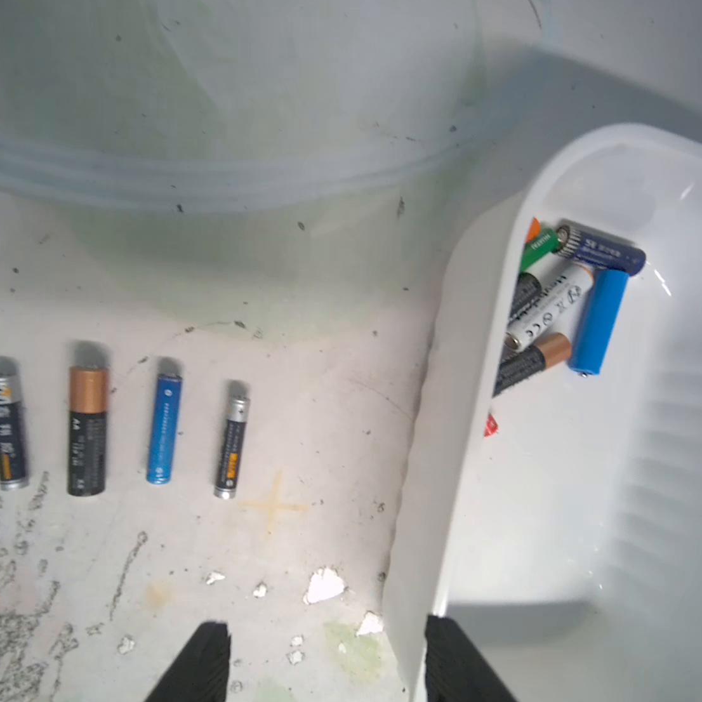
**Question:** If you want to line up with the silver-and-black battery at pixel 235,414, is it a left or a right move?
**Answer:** Left.

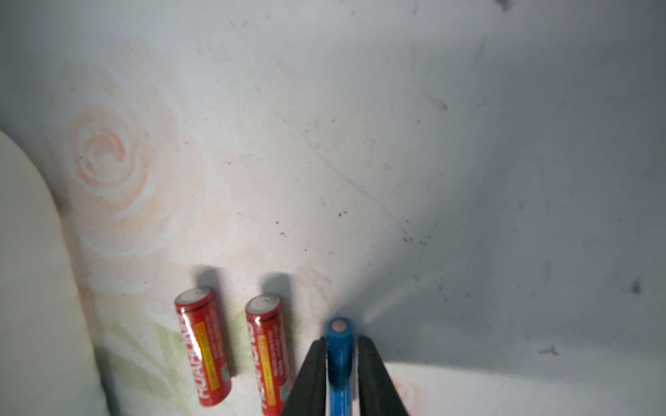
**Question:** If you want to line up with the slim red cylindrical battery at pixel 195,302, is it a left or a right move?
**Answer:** Left.

